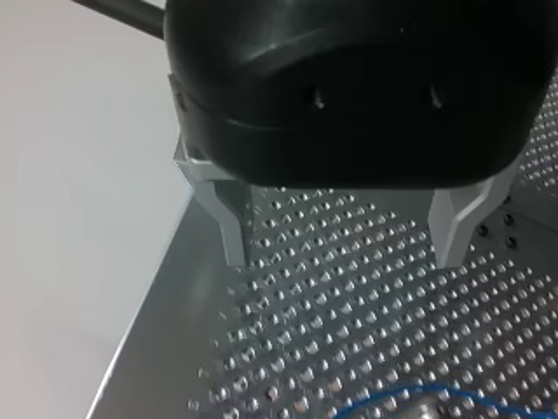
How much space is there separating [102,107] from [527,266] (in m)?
0.397

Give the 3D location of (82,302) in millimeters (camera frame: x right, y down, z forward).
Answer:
(-118, 56, 326)

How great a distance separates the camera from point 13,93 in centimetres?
42.0

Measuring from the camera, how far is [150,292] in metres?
0.340

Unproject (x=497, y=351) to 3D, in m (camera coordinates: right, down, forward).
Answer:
(0.171, 0.111, 0.404)

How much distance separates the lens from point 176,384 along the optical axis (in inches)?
12.11

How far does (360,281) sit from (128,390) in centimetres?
18.6

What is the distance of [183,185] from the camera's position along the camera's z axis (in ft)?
1.356

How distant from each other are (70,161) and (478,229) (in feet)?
1.150

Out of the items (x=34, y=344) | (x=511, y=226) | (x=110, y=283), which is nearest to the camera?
(x=34, y=344)

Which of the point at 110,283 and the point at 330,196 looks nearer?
the point at 110,283

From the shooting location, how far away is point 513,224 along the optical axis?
50.7 centimetres

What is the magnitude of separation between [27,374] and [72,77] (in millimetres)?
258

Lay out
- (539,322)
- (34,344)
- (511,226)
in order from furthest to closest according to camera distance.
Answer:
(511,226) > (539,322) > (34,344)

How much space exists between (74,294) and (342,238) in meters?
0.200

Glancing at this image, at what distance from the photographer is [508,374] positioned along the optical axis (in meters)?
0.391

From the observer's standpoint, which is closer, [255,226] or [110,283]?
[110,283]

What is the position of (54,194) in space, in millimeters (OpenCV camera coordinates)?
(-153, -10, 372)

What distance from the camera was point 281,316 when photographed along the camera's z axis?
1.174 feet

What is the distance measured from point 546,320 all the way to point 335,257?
0.648 ft

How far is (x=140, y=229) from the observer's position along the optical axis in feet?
1.228

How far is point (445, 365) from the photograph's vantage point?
1.240 ft
